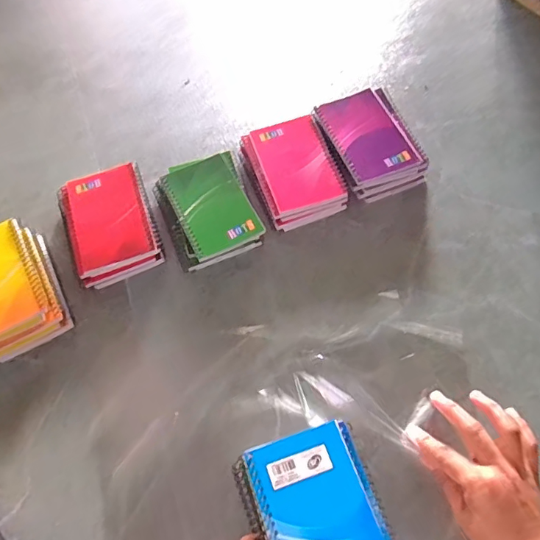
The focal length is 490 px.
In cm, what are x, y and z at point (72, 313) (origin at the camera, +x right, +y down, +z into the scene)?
(-21.7, 4.8, 53.5)

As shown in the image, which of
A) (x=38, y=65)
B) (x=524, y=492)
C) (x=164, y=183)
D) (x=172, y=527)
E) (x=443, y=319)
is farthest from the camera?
(x=38, y=65)

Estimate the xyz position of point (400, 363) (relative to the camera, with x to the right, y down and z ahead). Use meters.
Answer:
(0.130, 0.093, 0.484)

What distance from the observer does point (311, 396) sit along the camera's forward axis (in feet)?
1.54

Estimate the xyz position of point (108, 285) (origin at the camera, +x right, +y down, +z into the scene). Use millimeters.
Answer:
(-182, 17, 548)

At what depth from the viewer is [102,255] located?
21.29 inches

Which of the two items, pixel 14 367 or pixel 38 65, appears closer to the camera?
pixel 14 367

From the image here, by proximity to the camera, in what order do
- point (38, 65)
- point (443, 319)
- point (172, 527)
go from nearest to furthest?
1. point (172, 527)
2. point (443, 319)
3. point (38, 65)

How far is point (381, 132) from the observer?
1.936 feet

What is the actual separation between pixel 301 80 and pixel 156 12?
291mm

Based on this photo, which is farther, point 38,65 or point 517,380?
point 38,65

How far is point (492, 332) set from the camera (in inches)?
19.45

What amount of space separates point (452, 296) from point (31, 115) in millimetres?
597

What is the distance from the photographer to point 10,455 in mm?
462

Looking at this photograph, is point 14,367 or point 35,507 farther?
point 14,367

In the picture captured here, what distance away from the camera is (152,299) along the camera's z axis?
0.54 metres

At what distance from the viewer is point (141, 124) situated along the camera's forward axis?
2.181ft

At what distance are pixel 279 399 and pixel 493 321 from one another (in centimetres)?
23.3

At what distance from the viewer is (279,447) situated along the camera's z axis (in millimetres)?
396

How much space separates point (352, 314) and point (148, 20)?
0.60 m

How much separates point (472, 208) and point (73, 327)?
0.47 m

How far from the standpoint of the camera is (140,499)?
17.40 inches

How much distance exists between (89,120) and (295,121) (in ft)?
0.94
